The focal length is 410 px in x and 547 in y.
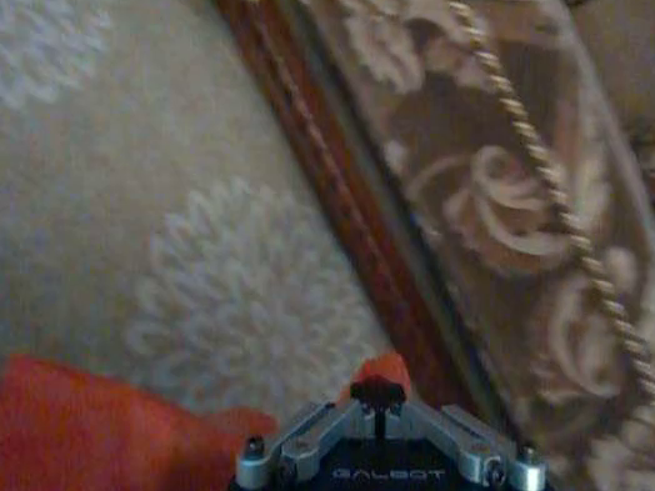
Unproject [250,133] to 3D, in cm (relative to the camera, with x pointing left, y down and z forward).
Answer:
(13.4, -14.9, 73.4)

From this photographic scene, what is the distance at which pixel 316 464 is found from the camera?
13.5cm

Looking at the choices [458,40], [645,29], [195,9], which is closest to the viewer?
[458,40]

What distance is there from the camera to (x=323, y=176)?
2.258ft

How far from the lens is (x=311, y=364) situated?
692mm

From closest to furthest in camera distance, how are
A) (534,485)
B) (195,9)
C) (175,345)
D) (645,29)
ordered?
(534,485), (175,345), (195,9), (645,29)

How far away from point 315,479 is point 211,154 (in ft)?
1.960

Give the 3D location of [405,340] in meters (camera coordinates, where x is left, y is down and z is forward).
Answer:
(-0.141, 0.128, 0.723)

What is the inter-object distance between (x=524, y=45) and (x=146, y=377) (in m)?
0.540

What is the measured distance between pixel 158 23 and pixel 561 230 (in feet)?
2.099

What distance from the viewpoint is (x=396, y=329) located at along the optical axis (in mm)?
725

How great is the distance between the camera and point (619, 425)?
0.490 m

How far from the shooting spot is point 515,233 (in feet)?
1.554

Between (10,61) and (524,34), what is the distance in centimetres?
61.0

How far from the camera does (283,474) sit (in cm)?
12.9

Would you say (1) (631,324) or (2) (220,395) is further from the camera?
(2) (220,395)

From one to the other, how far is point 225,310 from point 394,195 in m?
0.290

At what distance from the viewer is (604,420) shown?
0.496 m

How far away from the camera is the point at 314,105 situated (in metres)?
0.651

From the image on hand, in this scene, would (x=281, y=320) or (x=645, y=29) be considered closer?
(x=281, y=320)

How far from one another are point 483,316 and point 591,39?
0.805 metres

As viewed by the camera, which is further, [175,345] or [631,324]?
[175,345]

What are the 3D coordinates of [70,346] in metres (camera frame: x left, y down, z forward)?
(0.297, 0.088, 0.489)
